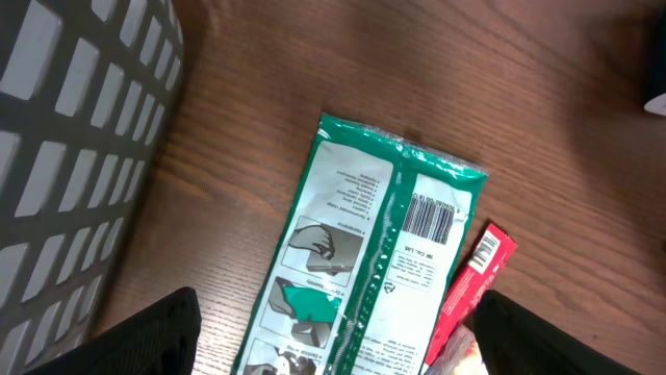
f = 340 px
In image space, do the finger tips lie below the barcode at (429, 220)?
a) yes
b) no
a
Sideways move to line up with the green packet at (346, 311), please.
0.008m to the right
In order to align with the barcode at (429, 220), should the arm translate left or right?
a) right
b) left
a
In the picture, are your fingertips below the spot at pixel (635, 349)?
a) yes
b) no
b
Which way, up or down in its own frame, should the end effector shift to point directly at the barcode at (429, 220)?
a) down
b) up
a
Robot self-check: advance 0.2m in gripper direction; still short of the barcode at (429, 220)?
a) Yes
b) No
b
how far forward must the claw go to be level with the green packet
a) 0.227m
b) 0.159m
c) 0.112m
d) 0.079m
c
